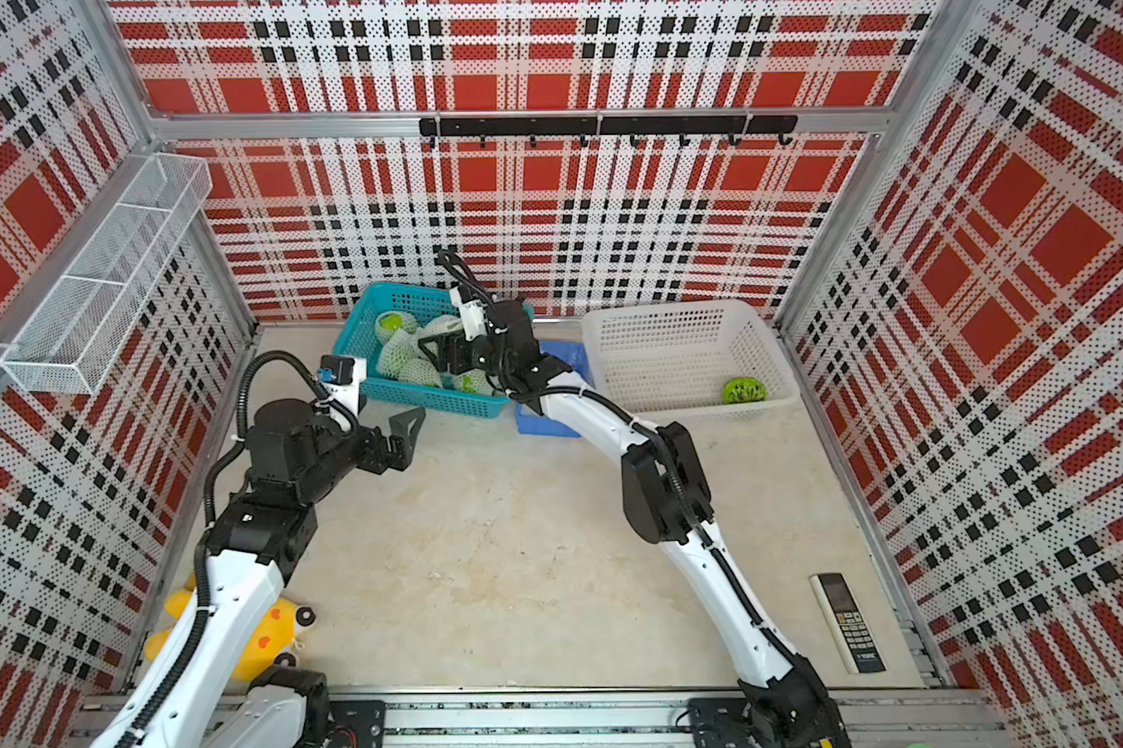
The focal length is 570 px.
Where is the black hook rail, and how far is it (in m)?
(438, 126), 0.897 m
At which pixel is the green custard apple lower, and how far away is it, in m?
(737, 390), 1.030 m
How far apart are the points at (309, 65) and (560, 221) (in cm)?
50.1
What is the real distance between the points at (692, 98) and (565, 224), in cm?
30.2
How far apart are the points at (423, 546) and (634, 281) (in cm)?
70.7
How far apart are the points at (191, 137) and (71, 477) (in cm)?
56.4
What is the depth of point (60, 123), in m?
0.750
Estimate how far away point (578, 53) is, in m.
0.848
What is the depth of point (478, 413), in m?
1.052
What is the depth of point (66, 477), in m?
0.753
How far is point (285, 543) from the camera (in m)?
0.544
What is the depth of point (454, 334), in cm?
92.4
